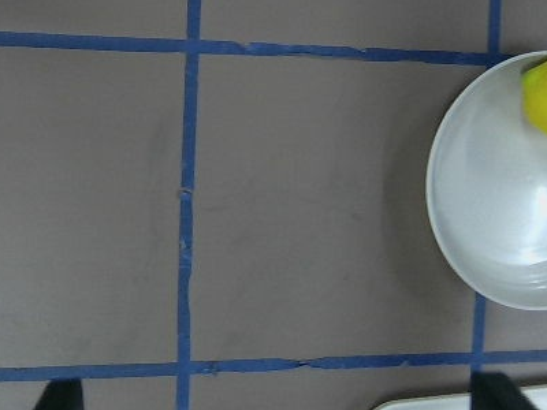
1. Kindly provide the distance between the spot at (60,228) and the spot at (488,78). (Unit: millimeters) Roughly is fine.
338
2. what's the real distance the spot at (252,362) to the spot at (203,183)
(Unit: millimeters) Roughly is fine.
143
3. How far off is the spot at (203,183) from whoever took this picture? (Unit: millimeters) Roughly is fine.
468
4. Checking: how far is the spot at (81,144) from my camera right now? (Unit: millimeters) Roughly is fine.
444
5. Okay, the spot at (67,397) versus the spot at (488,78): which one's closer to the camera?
spot at (67,397)
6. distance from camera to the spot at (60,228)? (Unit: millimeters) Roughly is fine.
448
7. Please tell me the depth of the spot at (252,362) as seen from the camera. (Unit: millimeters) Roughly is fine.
495
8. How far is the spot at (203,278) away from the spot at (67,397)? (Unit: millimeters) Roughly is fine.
341
